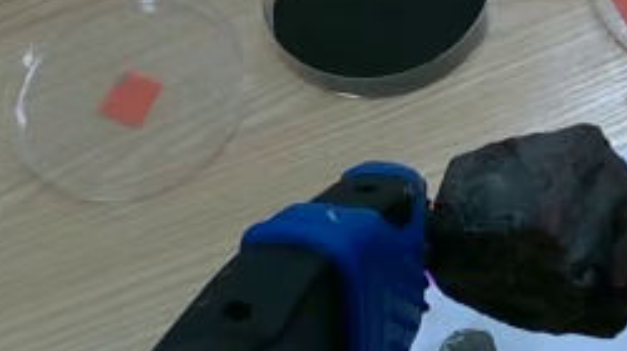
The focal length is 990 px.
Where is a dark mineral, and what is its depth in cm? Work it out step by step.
Position in the image: (535, 226)
Endpoints: (535, 136), (535, 329)
Size in the image = 329 - 136 = 193 px
Physical size ≈ 2.7 cm
Distance from the camera = focal length * physical size / size in the image = 990 * 2.7 / 193 = 13.8 cm
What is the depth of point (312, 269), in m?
0.11
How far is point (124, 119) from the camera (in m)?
0.37
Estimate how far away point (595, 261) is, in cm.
13.1
